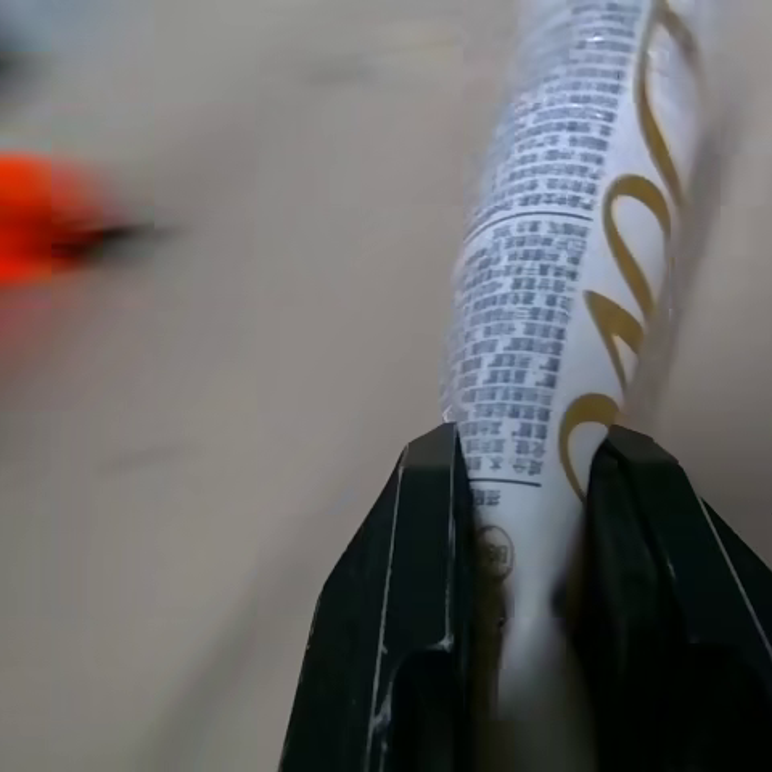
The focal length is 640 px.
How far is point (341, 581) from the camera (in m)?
0.063
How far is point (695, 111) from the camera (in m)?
0.101
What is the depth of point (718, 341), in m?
0.127
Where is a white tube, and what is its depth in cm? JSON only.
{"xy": [562, 269], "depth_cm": 8.3}
